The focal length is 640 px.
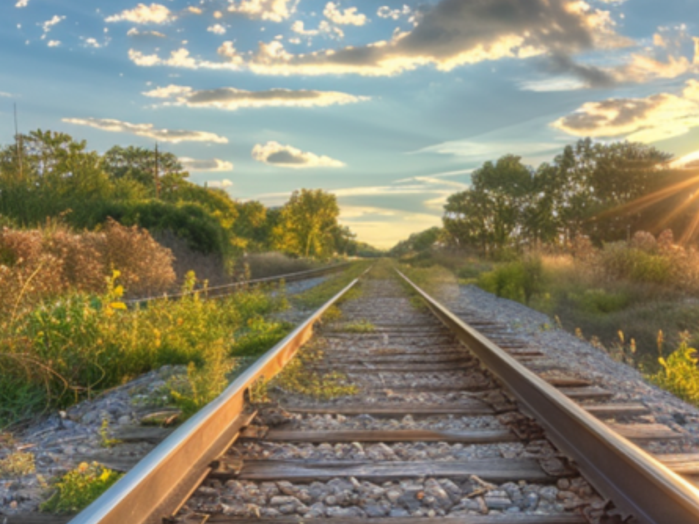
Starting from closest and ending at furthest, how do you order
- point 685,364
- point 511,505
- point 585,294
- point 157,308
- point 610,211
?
1. point 511,505
2. point 685,364
3. point 157,308
4. point 585,294
5. point 610,211

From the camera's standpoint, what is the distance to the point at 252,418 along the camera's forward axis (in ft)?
13.0

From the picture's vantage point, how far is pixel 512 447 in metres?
3.42

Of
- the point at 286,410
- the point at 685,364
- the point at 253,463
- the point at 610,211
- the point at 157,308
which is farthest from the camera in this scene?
the point at 610,211

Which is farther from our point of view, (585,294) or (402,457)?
(585,294)

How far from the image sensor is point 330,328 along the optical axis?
8.43 meters

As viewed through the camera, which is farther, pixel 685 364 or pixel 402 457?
pixel 685 364

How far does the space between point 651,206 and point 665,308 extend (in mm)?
36444

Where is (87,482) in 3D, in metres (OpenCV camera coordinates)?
(-1.03, 0.88, 2.74)

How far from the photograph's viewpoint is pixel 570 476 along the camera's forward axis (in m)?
2.92

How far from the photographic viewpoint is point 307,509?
269 cm

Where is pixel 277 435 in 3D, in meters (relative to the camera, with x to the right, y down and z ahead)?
(-0.38, 0.97, 3.72)

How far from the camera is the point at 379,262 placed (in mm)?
51033

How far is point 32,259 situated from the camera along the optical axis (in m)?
8.73

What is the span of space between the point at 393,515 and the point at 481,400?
6.47ft

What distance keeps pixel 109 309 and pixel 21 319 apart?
0.92 metres

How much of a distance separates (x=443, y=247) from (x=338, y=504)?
210ft

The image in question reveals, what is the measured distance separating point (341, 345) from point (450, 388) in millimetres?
2322

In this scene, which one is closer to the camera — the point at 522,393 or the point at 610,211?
the point at 522,393

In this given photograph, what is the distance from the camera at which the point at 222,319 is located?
26.8ft

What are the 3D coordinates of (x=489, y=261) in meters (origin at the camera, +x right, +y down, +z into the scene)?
(6.92, -0.08, 30.70)

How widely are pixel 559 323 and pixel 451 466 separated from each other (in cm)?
708

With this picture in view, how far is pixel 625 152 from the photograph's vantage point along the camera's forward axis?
1789 inches
